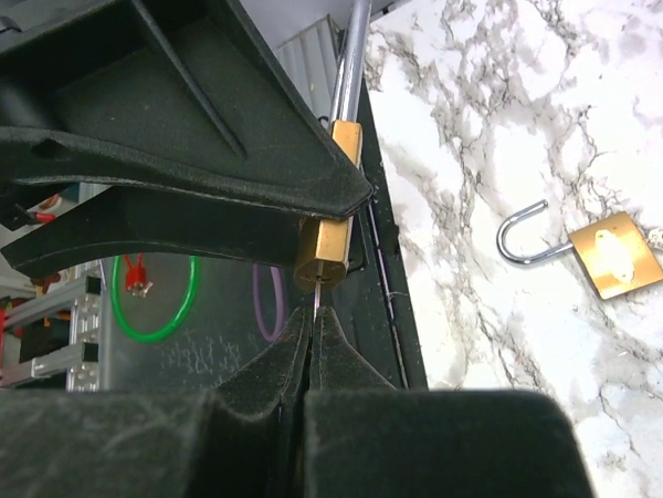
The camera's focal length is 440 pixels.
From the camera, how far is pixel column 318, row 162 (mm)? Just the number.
121
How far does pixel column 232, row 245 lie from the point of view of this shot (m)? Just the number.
0.173
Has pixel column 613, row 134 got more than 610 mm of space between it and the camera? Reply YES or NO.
NO
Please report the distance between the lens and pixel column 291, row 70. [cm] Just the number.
65.5
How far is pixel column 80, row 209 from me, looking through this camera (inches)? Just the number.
6.6
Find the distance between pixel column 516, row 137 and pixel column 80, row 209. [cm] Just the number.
42.3
